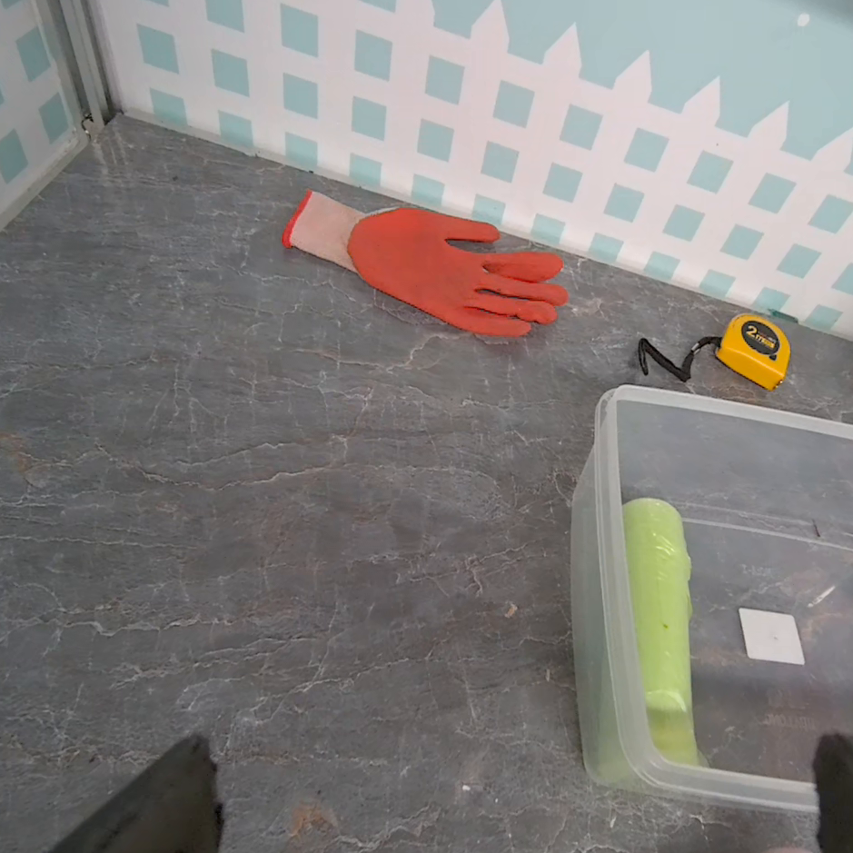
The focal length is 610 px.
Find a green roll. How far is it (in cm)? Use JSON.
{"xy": [655, 538], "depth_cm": 35.2}
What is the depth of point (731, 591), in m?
0.405
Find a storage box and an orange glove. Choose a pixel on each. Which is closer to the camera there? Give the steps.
Storage box: at (800, 497), depth: about 43.7 cm
Orange glove: at (485, 292), depth: about 49.4 cm
Comparison: 43.7 < 49.4
Closer: storage box
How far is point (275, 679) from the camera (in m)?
0.309
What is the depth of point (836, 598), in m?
0.424
